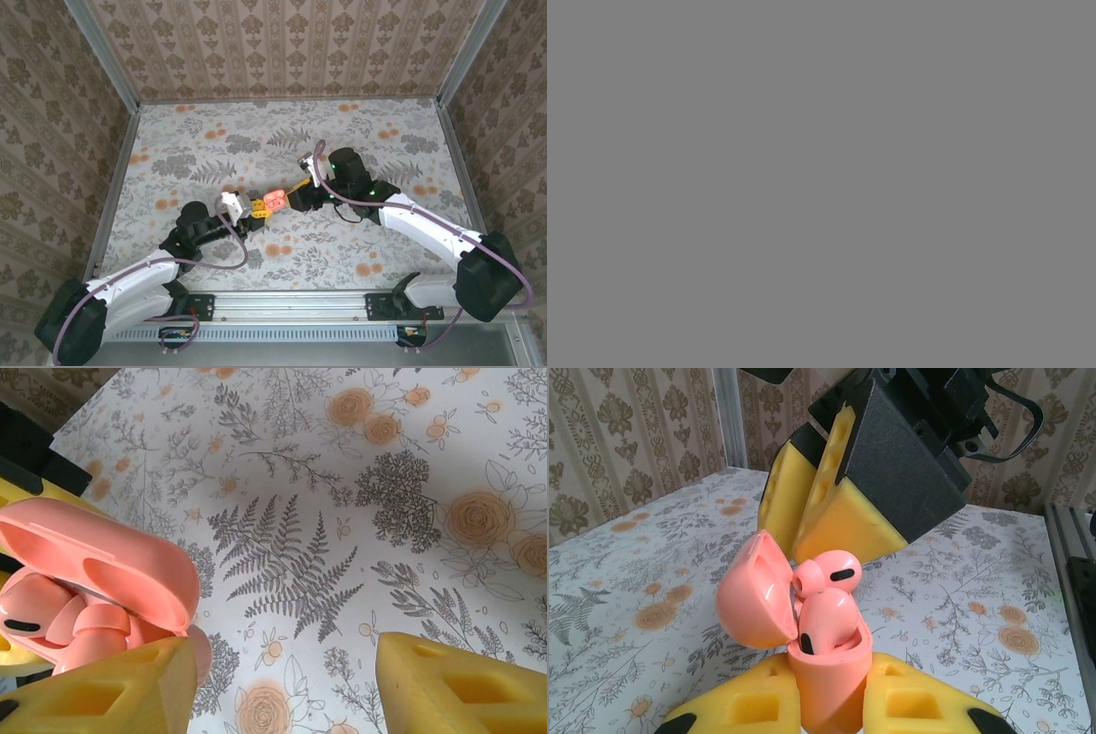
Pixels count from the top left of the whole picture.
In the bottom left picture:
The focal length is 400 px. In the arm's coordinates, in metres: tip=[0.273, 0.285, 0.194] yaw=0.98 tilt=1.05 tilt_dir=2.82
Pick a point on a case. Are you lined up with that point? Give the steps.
Case: at (93, 562)
Going straight down, the gripper lands at: (415, 704)
Offset right in the image ≈ -0.044 m
Offset up in the image ≈ 0.023 m
Image right, in the arm's axes = (cos(yaw), sin(yaw)) = (cos(0.98), sin(0.98)) = (0.557, 0.830)
Image up, in the arm's axes = (-sin(yaw), cos(yaw)) = (-0.830, 0.557)
Move = offset right * image right + offset up * image up = -0.044 * (0.557, 0.830) + 0.023 * (-0.830, 0.557) = (-0.044, -0.024) m
Target = tip + move = (0.273, 0.285) + (-0.044, -0.024) = (0.229, 0.261) m
Distance to move = sqrt((-0.044)^2 + (-0.024)^2) = 0.050 m
Lined up (within 0.02 m)? 0.050 >= 0.02, so no
